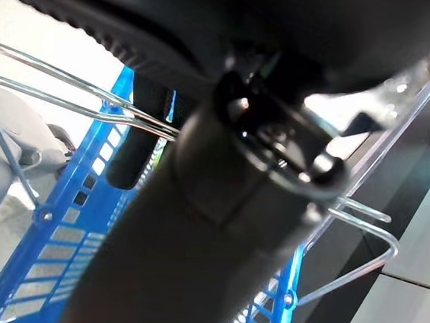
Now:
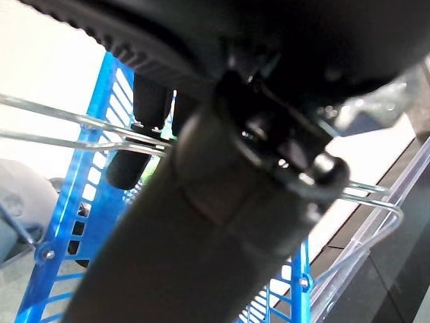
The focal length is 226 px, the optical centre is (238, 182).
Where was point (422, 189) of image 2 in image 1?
[401, 148]
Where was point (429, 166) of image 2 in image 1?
[413, 124]
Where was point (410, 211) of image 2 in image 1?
[389, 167]
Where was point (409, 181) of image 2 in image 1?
[391, 138]
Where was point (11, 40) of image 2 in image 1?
out of view
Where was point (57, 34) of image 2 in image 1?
out of view
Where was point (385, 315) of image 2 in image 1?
[360, 256]
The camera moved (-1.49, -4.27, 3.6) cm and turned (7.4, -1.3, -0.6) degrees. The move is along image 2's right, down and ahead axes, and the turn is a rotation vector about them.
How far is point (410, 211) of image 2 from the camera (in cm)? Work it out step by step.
Same point in image 1: (389, 167)
Lens distortion: small
Corrected for the turn = (389, 167) rotated by (-7.4, 1.3, 0.6) degrees = (397, 198)
Parallax in x = 397 - 410 = -13 px
Pixels from centre = 397 - 238 = 159 px
Depth = (focal length * move right - pixels from centre * move ahead) / parallax = (226 * (-1.49) - 159 * 3.6) / (-13) = (-336.74 - 572.4) / (-13) = -909.14 / (-13) = 69.9 cm
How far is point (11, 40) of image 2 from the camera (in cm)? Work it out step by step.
Same point in image 1: out of view, so can't triangulate
Depth by eye ~ 40.8 cm
